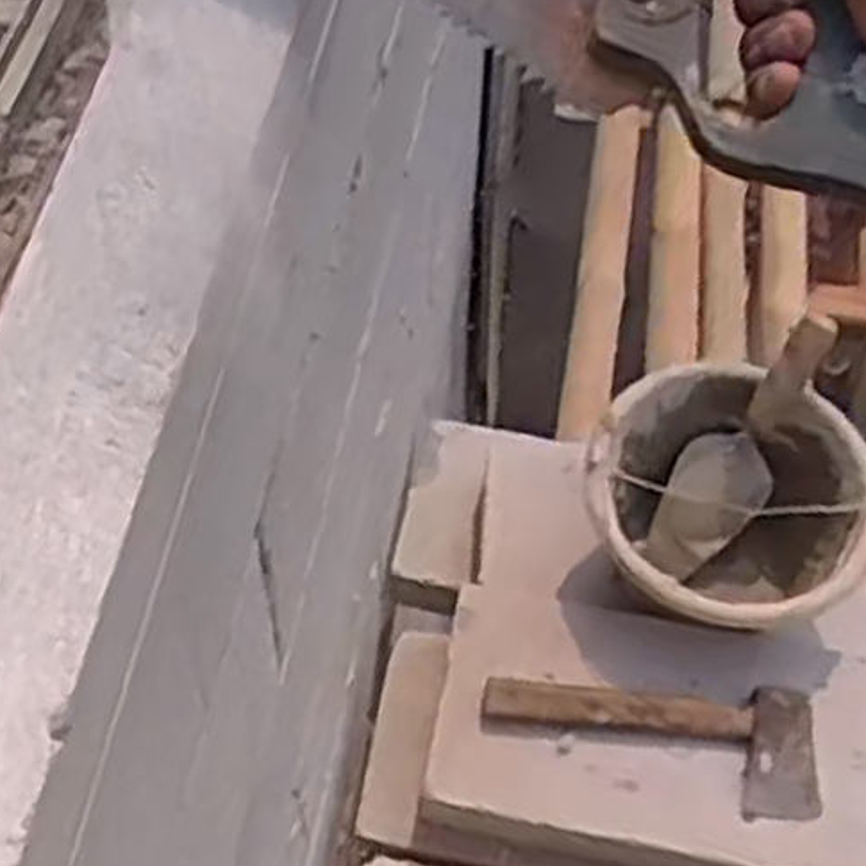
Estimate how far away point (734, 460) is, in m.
1.214
